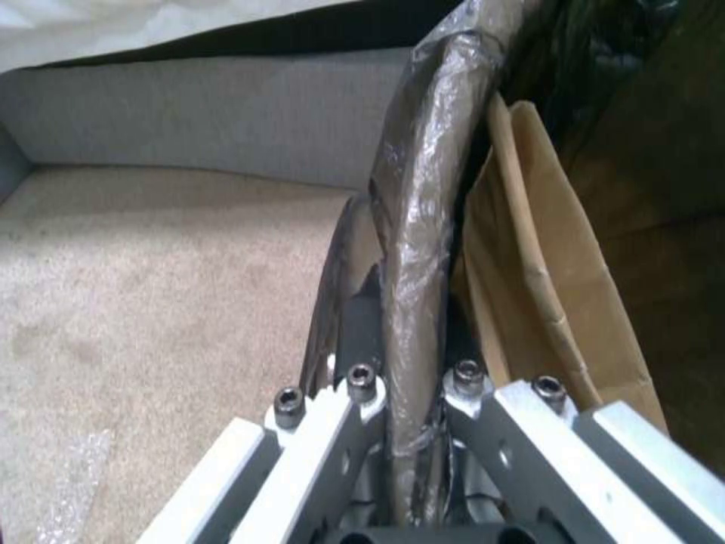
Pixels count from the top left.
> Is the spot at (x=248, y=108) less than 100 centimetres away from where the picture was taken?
yes
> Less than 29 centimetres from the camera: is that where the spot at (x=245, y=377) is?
no
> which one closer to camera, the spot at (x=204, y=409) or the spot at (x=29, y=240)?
spot at (x=204, y=409)
